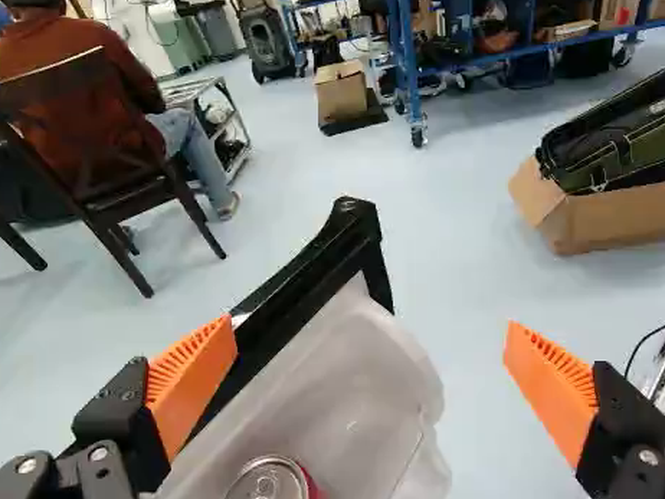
what is distance of pixel (612, 419) to the camera
[m]
0.099 m from the camera.
Measure pixel (0, 133) to pixel (432, 168), straight line. [m]
Best guess: 1.760 m.
Estimate the distance from the camera to pixel (38, 262). [m]
Somewhere near 2.079 m.
